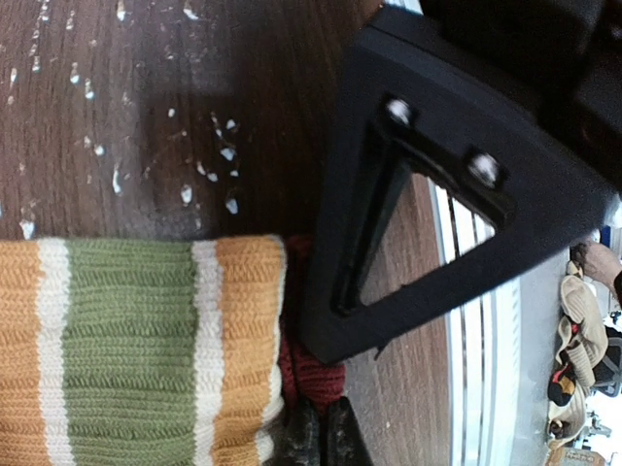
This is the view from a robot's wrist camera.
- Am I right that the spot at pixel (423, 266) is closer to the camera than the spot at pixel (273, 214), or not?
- no
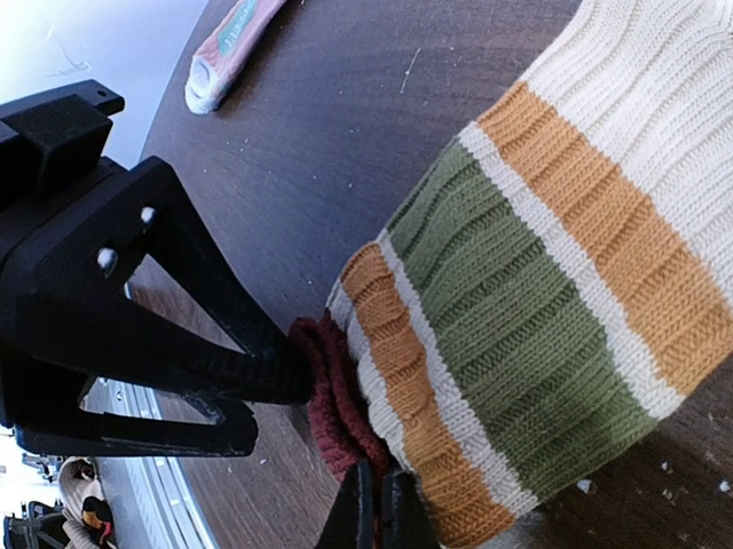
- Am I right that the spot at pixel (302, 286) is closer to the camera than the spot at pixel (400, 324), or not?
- no
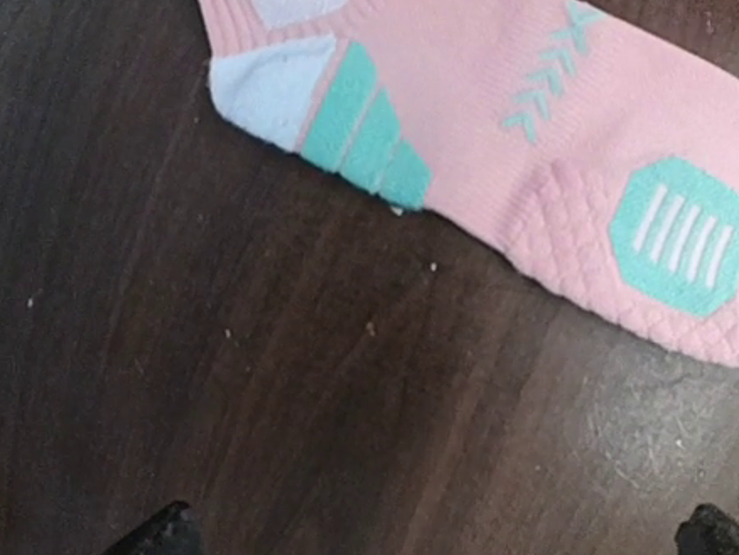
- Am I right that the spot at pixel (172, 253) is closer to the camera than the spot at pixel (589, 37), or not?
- no
